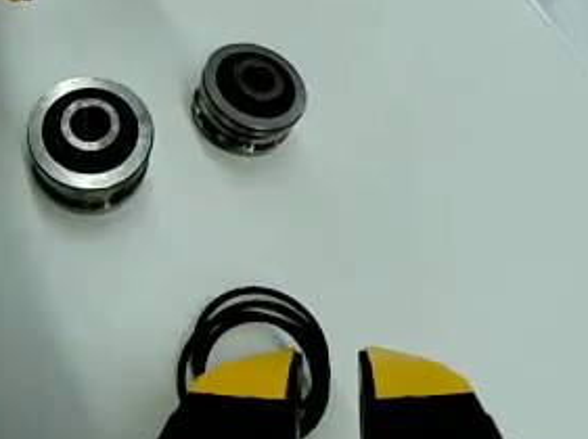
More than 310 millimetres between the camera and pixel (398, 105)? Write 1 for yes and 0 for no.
0
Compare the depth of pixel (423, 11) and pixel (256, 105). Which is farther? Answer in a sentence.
Pixel (423, 11) lies farther out.
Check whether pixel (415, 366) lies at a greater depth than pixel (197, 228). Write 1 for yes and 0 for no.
0
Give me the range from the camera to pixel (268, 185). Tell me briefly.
About 166 millimetres.
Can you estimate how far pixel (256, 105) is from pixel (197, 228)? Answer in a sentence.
I get 48 millimetres.
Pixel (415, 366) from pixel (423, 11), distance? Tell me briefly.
Roughly 253 millimetres in a straight line.
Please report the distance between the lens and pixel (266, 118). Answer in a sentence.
I'd estimate 155 millimetres.
